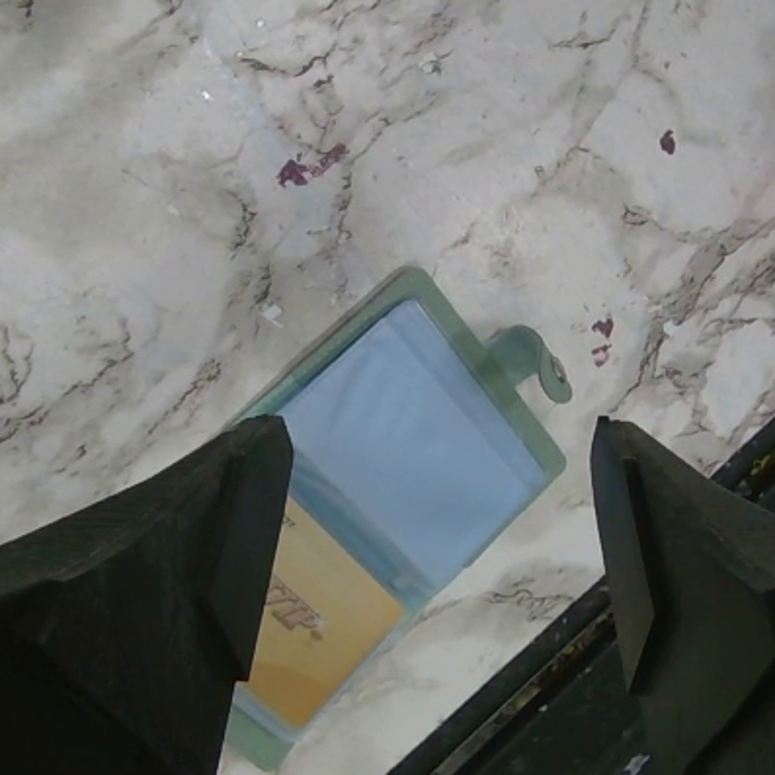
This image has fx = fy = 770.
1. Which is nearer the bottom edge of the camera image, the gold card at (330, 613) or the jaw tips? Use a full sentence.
The gold card at (330, 613) is closer to the bottom edge than the jaw tips.
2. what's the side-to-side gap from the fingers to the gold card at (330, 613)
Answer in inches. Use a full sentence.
Compared with the fingertips, the gold card at (330, 613) sits off to the side by 1.7 inches left.
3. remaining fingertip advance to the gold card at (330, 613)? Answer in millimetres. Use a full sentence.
Along where the gripper points, the separation between its tips and the gold card at (330, 613) is 17 millimetres.
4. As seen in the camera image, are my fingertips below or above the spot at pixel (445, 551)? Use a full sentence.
The fingertips appear above the spot at pixel (445, 551) in the camera image.
